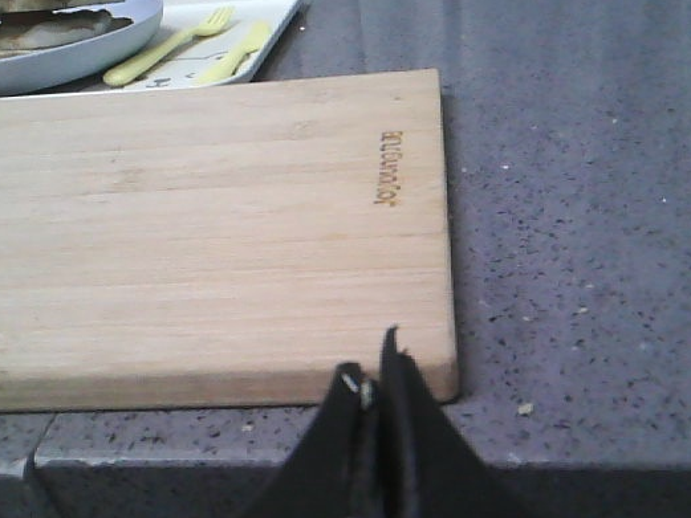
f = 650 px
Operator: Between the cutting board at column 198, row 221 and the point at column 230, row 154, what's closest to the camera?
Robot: the cutting board at column 198, row 221
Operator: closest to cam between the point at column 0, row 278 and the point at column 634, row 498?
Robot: the point at column 634, row 498
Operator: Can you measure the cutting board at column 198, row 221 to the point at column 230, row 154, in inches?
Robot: 2.3 in
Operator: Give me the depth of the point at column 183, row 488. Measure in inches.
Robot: 7.4 in
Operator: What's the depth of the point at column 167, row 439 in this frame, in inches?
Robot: 7.5 in
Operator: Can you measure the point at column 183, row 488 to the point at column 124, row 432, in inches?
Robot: 1.0 in
